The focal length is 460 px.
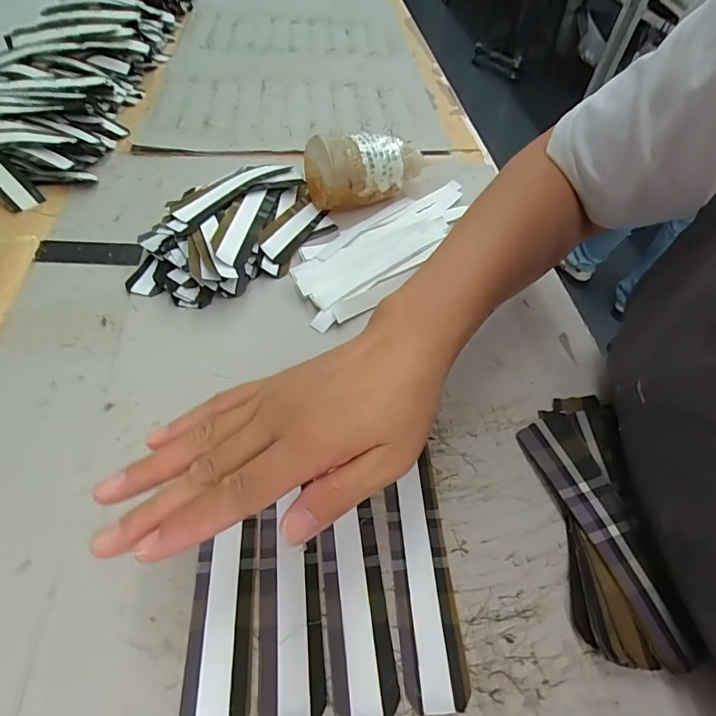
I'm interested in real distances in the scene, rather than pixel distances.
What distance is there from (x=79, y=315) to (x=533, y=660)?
1.257 feet

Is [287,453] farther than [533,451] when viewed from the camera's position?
No

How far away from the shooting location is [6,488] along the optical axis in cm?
27.3

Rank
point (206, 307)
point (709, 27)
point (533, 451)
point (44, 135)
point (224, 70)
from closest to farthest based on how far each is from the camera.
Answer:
point (709, 27) < point (533, 451) < point (206, 307) < point (44, 135) < point (224, 70)

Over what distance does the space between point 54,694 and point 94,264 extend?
310 millimetres

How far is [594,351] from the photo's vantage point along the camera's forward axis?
364mm

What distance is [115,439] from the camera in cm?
29.6

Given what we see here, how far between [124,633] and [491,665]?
18.5 centimetres

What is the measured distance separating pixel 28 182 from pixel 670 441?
55.3cm

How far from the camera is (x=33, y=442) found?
0.963ft

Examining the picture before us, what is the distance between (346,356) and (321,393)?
0.101 ft

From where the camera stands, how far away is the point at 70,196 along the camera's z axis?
0.445 metres

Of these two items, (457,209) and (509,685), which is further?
(457,209)

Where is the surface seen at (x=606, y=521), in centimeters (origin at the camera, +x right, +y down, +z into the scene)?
(14.3, 9.4, 26.3)

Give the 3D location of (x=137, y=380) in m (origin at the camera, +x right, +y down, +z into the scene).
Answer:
(-0.157, 0.016, 0.326)

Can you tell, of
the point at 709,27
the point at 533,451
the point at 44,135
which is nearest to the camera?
the point at 709,27

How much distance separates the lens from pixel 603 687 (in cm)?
22.5

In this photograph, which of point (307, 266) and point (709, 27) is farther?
point (307, 266)

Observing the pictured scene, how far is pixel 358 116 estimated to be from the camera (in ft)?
1.871

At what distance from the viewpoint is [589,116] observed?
0.286 m

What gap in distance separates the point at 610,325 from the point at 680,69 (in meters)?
1.259

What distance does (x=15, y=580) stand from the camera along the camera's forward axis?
24.3 centimetres

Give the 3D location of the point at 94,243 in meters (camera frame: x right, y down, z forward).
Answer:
(-0.239, -0.104, 0.416)
